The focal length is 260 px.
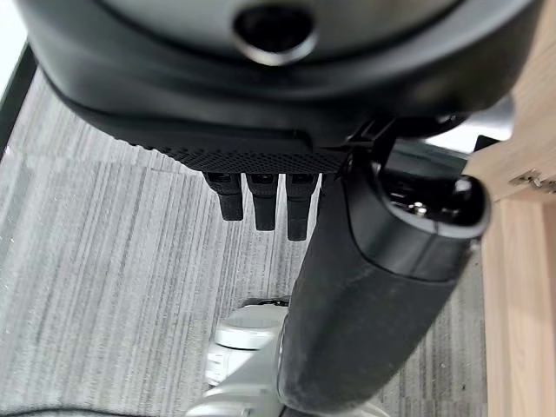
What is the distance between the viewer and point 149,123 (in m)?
0.06

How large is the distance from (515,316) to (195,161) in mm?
692

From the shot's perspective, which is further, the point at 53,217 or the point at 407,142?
the point at 53,217

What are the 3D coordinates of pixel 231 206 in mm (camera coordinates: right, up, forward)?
(-36, 8, 161)

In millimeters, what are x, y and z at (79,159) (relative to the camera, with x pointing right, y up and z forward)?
(-461, 131, 575)

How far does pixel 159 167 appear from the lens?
23.24 inches

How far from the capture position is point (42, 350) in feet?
1.61

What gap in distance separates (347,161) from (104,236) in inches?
24.64

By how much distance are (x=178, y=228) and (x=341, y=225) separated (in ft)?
1.84

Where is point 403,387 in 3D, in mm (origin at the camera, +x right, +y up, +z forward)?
(232, -342, 535)

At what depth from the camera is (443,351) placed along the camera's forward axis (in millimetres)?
558

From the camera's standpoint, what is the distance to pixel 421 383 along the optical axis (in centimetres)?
53.9

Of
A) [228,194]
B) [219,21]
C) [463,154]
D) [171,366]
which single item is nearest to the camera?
[219,21]

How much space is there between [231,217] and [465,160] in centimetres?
13.5

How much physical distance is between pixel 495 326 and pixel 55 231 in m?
0.94

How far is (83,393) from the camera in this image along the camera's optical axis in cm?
48.4

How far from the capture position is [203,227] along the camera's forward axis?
571mm

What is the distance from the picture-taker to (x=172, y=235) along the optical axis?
562 millimetres

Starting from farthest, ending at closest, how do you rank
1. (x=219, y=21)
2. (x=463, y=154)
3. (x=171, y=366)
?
1. (x=171, y=366)
2. (x=463, y=154)
3. (x=219, y=21)

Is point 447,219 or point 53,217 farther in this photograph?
point 53,217

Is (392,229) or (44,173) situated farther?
(44,173)

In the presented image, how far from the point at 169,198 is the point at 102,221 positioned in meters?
0.14

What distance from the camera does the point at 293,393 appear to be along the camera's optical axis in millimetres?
91
